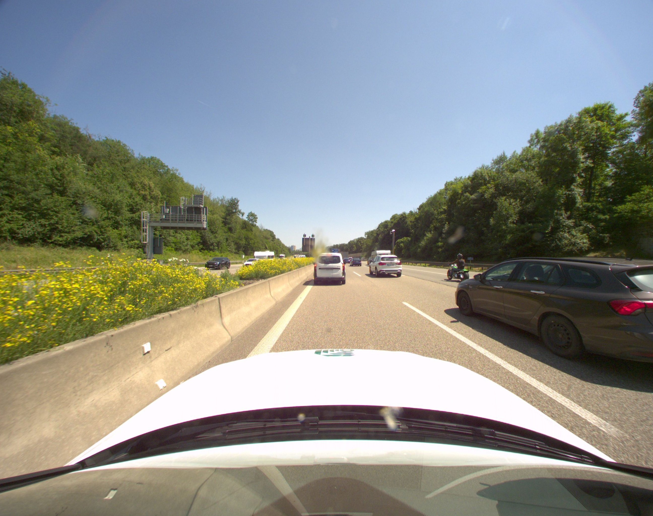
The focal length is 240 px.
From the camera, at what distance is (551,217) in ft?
89.0

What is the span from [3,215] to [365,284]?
35.9 meters

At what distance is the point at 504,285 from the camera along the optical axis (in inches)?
193

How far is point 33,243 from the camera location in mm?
26926

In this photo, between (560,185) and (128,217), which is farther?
(128,217)

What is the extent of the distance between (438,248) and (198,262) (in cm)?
4642

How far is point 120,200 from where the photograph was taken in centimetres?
3762

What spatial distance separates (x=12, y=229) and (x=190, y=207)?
16.6 meters

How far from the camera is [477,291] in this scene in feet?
18.5

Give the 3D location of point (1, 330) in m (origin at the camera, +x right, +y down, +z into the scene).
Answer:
(-2.44, 0.54, 1.81)

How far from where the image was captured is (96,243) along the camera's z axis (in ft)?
107

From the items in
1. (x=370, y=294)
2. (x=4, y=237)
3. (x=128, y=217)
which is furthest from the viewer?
(x=128, y=217)

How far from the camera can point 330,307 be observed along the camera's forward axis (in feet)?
24.8

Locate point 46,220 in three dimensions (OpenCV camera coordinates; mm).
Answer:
(-30640, -3818, 26354)

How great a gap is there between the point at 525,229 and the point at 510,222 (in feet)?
9.03

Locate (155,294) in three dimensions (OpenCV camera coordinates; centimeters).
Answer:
(-238, 51, 331)

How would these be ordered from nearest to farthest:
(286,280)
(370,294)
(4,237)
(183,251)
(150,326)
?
1. (150,326)
2. (370,294)
3. (286,280)
4. (4,237)
5. (183,251)

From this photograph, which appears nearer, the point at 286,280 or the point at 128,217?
the point at 286,280

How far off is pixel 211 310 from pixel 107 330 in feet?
6.01

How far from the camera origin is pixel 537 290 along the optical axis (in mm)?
4067

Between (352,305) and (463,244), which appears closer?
(352,305)

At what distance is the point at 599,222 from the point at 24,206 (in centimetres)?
6014

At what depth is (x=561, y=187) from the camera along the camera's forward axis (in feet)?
92.1
